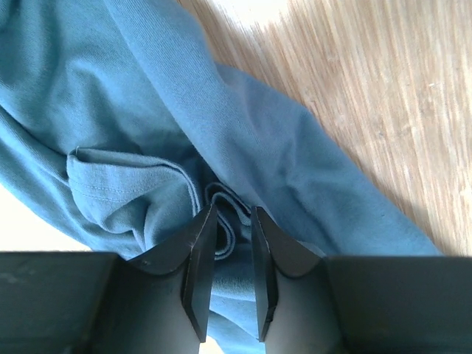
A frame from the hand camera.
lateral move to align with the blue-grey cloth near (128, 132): left by 0.060 metres
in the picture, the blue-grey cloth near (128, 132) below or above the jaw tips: above
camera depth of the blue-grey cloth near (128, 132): 0.166 metres
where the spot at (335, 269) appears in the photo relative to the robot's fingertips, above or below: below
